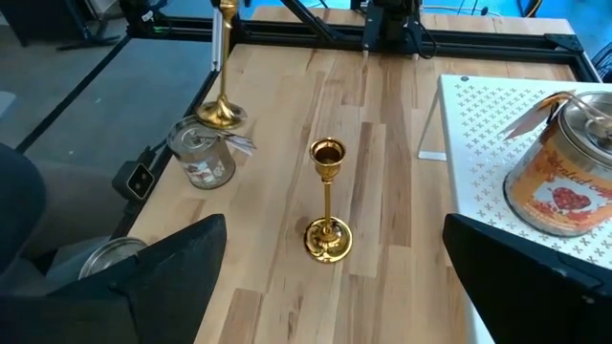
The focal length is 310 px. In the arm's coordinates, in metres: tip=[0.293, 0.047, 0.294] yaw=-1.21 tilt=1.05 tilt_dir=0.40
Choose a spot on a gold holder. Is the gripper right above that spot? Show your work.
Gold holder: at (328, 235)
Going straight down, the gripper lands: below the picture
Error right in the picture ~ -0.009 m
Error up in the picture ~ 0.141 m
Picture right, in the arm's axes = (cos(yaw), sin(yaw)) = (cos(-1.21), sin(-1.21)) = (0.353, -0.936)
Picture up, in the arm's axes = (-sin(yaw), cos(yaw)) = (0.936, 0.353)
Move = error right * picture right + error up * picture up = -0.009 * (0.353, -0.936) + 0.141 * (0.936, 0.353) = (0.129, 0.058) m
New position = tip + move = (0.293, 0.047) + (0.129, 0.058) = (0.422, 0.105) m
Length of the move = sqrt(0.129**2 + 0.058**2) = 0.141 m
Lined up (within 0.02 m)? 0.141 >= 0.02, so no
